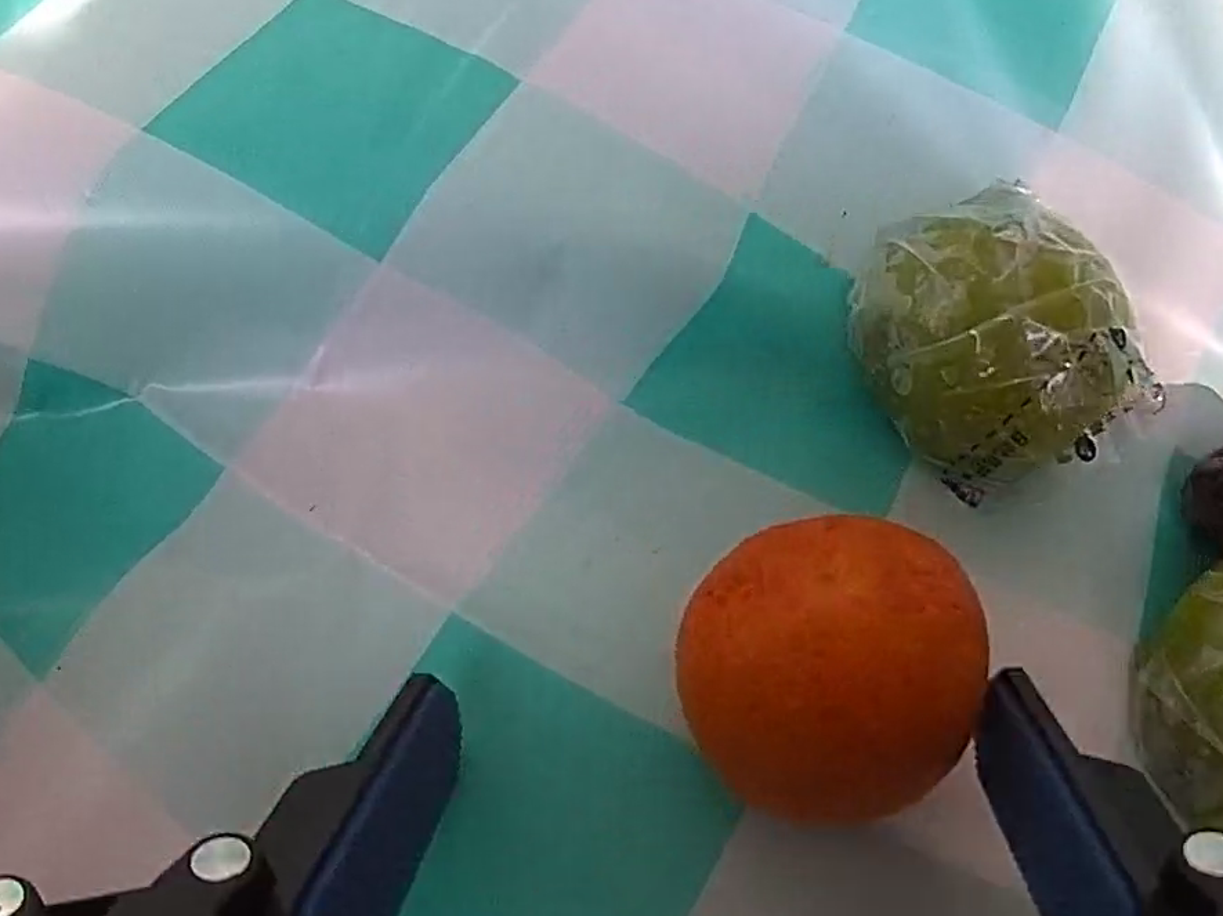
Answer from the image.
Question: Quick one: is the small orange @ 835,636 under 8 centimeters wide?
Answer: Yep.

Question: What is the distance between the camera and the small orange @ 835,636? No need to be exact. Reply in plain English.
Answer: The estimated depth of the small orange @ 835,636 from the camera is 10 centimeters.

